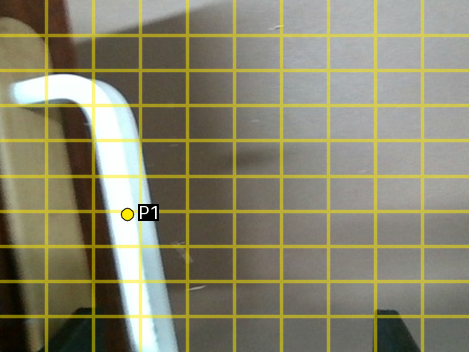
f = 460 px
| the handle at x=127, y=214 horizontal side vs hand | Left |
